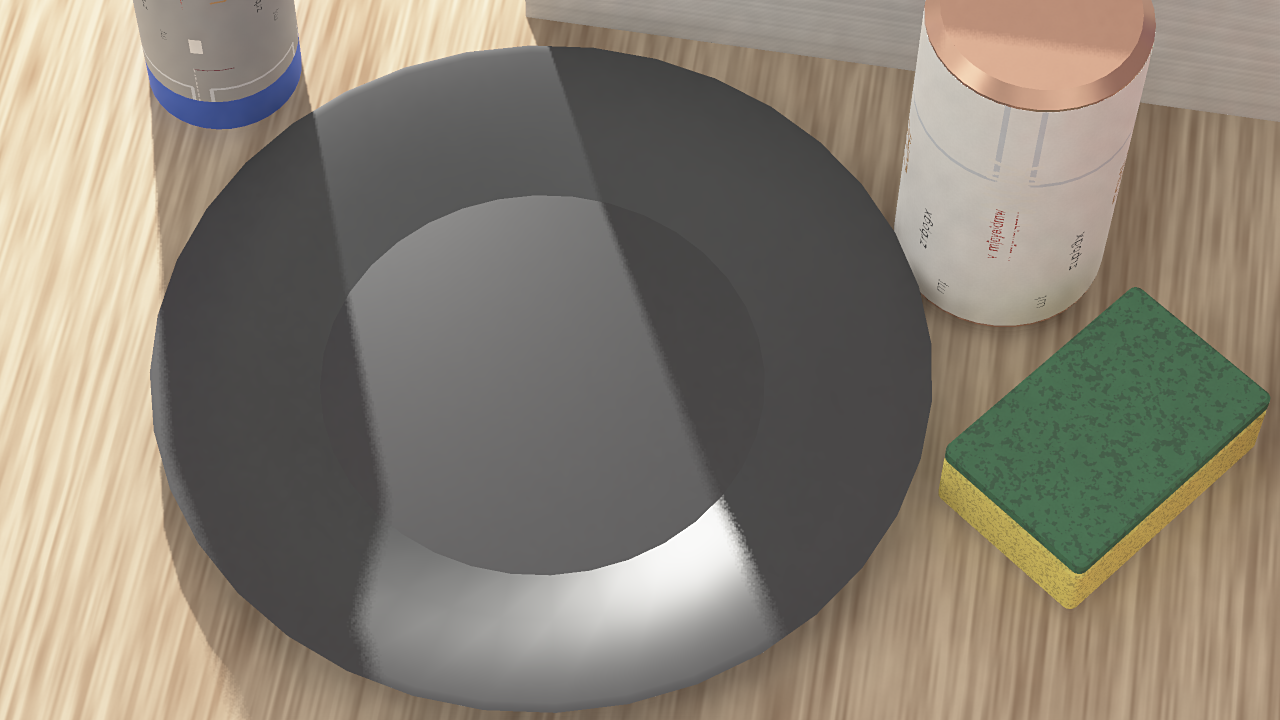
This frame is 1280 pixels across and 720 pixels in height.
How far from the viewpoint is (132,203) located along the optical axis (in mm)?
1016

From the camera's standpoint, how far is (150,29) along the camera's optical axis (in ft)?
3.276

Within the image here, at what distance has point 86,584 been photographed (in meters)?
0.944

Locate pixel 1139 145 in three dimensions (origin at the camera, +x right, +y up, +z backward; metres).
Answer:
(0.162, 0.069, -1.031)

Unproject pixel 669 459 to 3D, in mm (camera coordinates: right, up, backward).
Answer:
(9, -30, -964)

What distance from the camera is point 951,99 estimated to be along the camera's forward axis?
2.980 ft

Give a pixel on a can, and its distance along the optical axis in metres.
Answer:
(1018, 150), 0.910 metres

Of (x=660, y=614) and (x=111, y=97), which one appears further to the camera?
(x=111, y=97)

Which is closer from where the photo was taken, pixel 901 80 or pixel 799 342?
pixel 799 342

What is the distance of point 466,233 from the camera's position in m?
1.006

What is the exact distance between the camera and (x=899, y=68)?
3.434 feet

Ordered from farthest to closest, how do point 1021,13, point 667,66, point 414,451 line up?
point 667,66
point 414,451
point 1021,13

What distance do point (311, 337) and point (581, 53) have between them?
0.432 ft

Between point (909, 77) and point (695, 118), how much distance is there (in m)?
0.077

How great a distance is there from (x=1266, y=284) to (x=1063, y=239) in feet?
0.289

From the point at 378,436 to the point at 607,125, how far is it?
0.131 meters

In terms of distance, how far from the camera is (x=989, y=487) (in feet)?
3.056

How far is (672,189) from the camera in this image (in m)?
1.011

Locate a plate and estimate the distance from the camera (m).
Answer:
[541,379], 0.978 m
